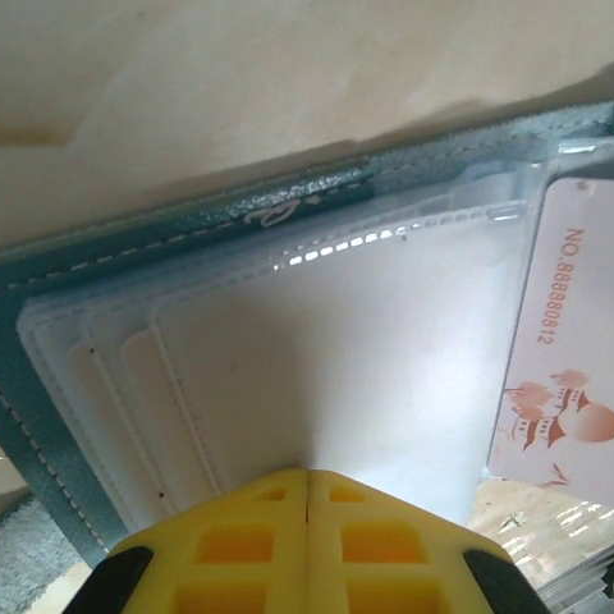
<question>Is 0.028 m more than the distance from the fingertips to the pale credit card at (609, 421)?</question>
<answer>No.</answer>
